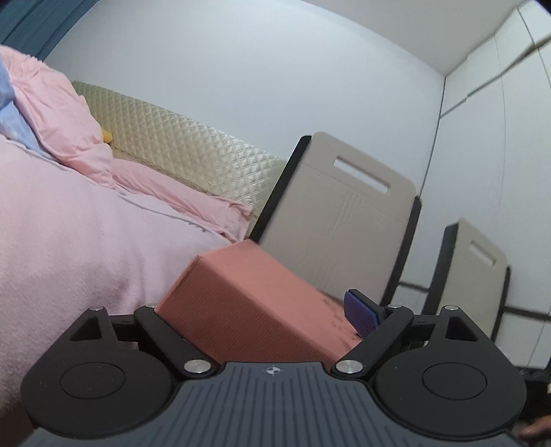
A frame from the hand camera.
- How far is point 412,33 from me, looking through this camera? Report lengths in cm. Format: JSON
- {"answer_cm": 137}
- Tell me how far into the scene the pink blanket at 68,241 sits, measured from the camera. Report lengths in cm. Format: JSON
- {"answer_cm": 10}
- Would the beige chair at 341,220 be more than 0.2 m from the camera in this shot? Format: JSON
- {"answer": true}
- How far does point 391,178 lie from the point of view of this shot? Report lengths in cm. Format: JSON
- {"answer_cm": 56}
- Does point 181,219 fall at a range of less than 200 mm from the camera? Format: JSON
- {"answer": false}
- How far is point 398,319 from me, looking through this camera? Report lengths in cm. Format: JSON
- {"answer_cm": 9}
